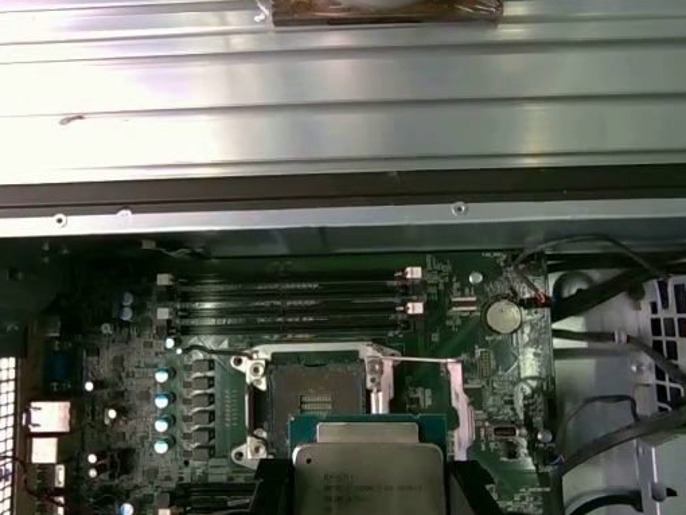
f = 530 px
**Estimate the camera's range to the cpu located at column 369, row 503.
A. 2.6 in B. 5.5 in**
B. 5.5 in

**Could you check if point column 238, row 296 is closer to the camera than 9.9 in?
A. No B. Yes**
A. No

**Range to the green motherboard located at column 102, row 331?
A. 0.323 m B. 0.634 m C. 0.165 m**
A. 0.323 m

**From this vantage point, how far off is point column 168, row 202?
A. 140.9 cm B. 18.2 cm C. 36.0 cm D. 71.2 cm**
B. 18.2 cm

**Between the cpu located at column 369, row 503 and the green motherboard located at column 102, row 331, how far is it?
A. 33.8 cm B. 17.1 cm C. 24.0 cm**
C. 24.0 cm

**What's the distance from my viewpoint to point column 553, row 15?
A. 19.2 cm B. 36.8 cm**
B. 36.8 cm

